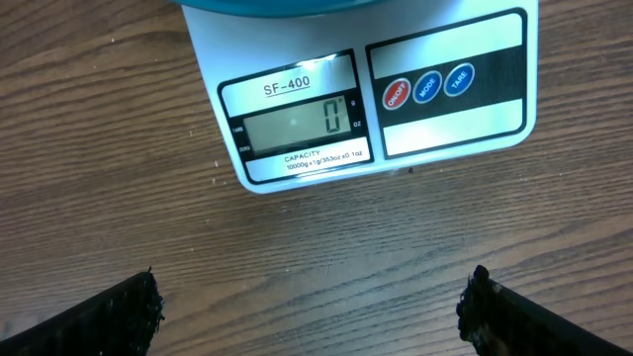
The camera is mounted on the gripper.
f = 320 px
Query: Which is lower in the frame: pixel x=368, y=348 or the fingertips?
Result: pixel x=368, y=348
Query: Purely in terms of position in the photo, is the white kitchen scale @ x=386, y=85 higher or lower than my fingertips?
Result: higher
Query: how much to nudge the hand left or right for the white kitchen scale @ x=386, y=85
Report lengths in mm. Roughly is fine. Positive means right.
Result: 33
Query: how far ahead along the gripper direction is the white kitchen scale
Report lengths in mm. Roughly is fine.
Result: 84
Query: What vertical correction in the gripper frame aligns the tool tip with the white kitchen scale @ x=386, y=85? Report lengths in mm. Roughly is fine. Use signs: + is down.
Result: -45
